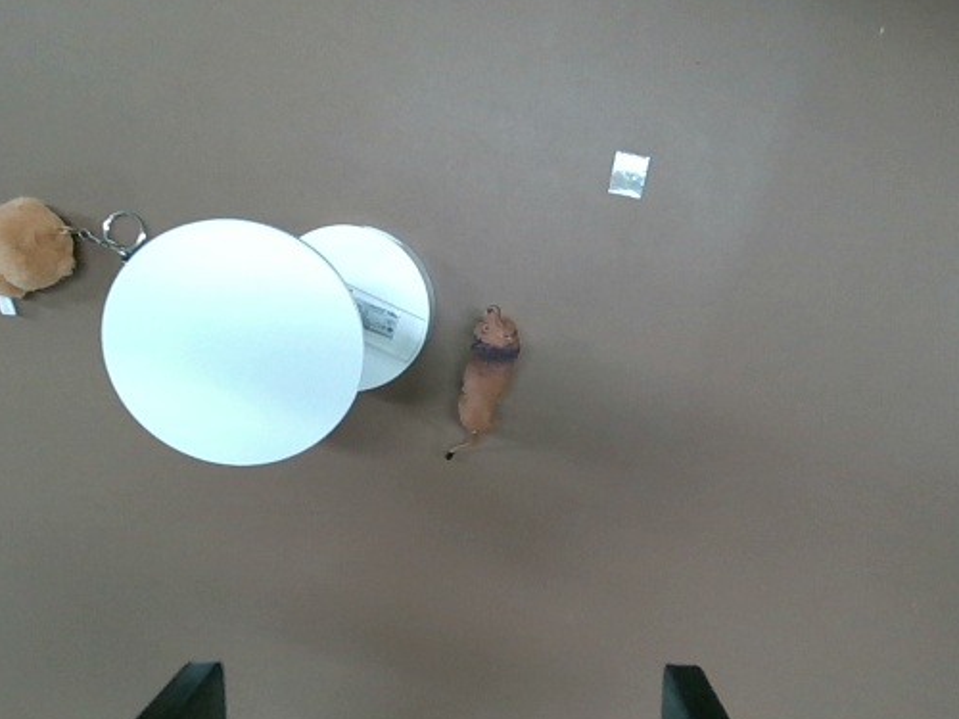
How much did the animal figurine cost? Can't tell from the photo.
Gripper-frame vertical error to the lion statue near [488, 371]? Up 5.2 centimetres
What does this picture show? A brown surface seen from above holds a large pale disc overlapping a smaller round white object, a tan fluffy keychain, a small brown animal figurine and a little shiny rectangle, with two dark gripper tips at the bottom edge.
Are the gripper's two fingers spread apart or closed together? They are spread apart.
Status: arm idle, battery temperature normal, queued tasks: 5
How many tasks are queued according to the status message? 5 tasks
